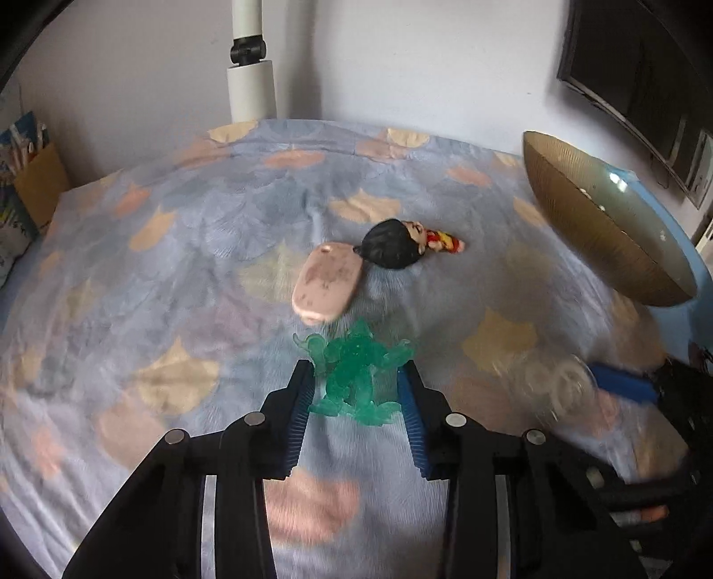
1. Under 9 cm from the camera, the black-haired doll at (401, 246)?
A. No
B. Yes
A
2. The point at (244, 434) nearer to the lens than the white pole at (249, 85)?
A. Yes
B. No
A
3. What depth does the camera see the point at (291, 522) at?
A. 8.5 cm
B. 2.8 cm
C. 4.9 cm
A
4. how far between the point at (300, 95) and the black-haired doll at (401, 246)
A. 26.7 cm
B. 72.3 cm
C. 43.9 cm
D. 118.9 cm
A
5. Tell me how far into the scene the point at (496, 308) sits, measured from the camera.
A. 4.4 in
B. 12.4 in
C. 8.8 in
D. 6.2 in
D
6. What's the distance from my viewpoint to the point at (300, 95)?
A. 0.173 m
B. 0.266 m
B
